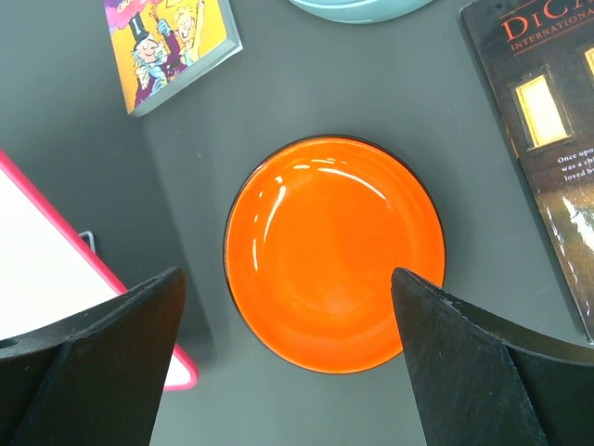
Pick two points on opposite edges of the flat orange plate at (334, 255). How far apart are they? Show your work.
Real span ≈ 15.0 cm
Edges: (271, 351), (391, 155)
Span in pixels = √((391 − 271)² + (351 − 155)²) = 230 px
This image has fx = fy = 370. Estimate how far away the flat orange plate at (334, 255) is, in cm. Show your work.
Distance from the camera = focal length × real span / span in pixels = 370 × 15.0 / 230 = 24.1 cm
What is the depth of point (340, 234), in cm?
24.6
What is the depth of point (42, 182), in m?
0.421
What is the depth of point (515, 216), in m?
0.208
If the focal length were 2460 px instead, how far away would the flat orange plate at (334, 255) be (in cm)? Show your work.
Distance from the camera = focal length × real span / span in pixels = 2460 × 15.0 / 230 = 160.4 cm
